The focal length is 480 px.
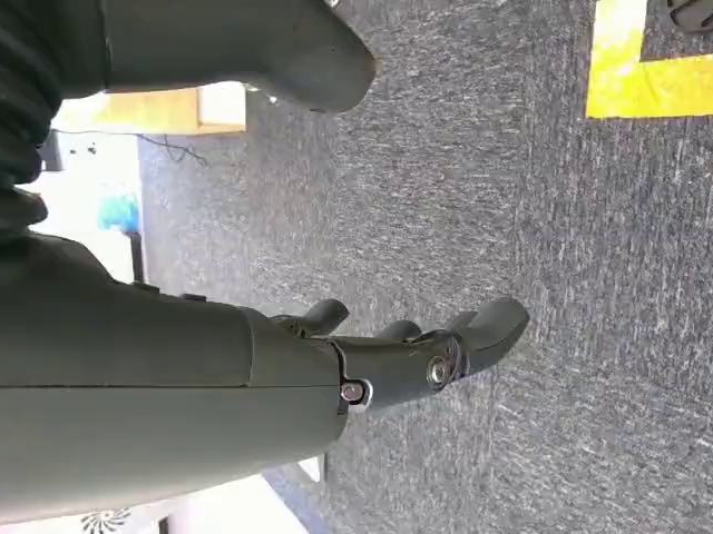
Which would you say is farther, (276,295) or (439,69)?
(276,295)

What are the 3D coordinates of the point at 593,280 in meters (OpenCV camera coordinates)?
(0.306, 0.018, 0.600)

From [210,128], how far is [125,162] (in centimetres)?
193.3

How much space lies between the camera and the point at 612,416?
599 millimetres

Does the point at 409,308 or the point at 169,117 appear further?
the point at 169,117

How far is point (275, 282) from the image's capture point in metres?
1.431

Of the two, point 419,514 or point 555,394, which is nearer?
point 555,394

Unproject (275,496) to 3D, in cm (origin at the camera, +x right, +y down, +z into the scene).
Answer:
(-27.1, 78.1, 164.5)

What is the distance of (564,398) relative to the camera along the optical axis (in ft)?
2.152

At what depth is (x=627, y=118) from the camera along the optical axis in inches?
21.20

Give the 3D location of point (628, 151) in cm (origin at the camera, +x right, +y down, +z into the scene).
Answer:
(32.1, -13.6, 54.3)

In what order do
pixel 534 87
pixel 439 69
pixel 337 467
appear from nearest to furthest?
pixel 534 87 → pixel 439 69 → pixel 337 467

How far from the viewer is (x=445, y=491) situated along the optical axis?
0.894 meters

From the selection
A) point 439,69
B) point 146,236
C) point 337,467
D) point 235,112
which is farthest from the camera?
point 146,236

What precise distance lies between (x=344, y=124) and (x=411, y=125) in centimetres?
21.9

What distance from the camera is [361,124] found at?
3.209 feet

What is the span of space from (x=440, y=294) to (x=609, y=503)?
402 millimetres

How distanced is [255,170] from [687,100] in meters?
1.170

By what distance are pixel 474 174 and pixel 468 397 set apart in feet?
1.234

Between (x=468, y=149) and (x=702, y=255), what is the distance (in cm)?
36.9

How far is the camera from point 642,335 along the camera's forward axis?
1.822ft

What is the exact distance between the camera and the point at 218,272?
72.32 inches

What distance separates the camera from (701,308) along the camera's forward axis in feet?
1.631
